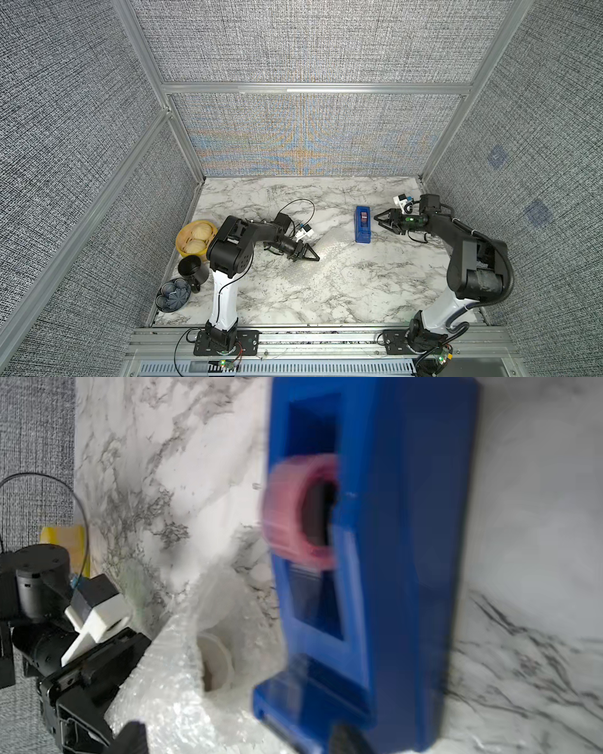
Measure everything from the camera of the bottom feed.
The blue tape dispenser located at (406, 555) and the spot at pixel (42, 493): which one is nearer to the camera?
The blue tape dispenser located at (406, 555) sits closer.
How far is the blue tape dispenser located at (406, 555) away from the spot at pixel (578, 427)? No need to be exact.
7cm or so.
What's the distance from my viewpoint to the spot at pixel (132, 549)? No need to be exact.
46cm.
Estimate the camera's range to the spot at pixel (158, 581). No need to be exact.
It's about 40cm away.
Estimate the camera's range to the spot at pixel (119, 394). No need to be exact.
About 49cm.
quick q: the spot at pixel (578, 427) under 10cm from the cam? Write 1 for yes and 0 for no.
0
